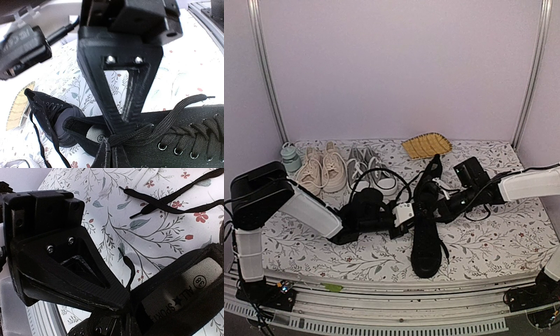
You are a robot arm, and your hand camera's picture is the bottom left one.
Query: The printed insole located at [188, 289] closer than 0.03m to the fingertips?
Result: no
